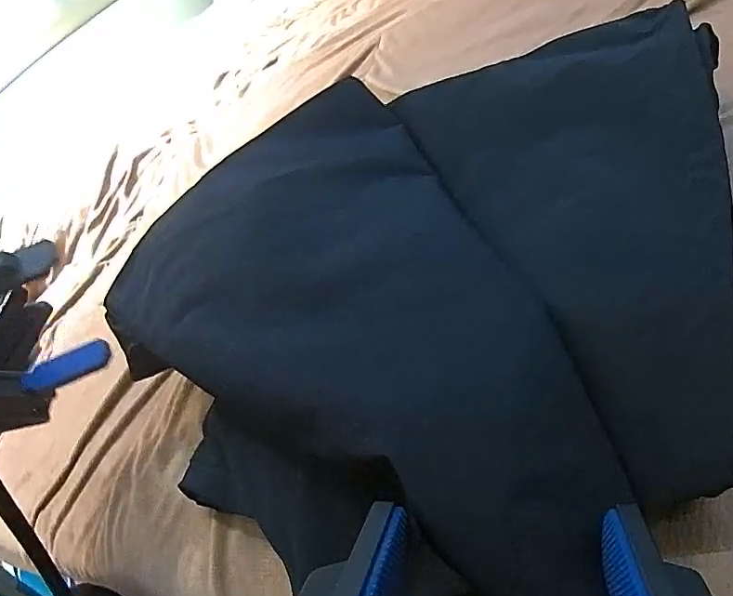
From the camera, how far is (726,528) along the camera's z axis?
0.153 metres

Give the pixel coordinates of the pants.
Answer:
[417, 266]

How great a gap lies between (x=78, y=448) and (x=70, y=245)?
0.552 metres

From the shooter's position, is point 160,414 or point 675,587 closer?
point 675,587

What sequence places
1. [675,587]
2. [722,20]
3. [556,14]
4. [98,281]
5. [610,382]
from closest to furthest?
[675,587]
[610,382]
[722,20]
[556,14]
[98,281]

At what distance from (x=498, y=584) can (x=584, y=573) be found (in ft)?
0.075

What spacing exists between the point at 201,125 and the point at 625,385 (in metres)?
0.919

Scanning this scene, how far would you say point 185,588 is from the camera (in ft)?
0.961

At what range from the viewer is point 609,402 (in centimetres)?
16.5

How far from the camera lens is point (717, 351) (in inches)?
6.11

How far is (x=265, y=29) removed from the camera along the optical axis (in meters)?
1.131

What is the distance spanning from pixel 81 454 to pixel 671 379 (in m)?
0.489

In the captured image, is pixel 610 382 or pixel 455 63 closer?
pixel 610 382

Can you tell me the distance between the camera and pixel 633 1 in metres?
0.450

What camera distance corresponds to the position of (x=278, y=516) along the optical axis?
0.742 feet

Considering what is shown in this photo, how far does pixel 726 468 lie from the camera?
0.450ft

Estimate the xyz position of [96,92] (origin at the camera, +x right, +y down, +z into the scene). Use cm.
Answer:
(-70.3, -52.1, 129.9)

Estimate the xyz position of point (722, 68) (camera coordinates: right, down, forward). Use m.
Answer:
(0.216, -0.158, 0.305)
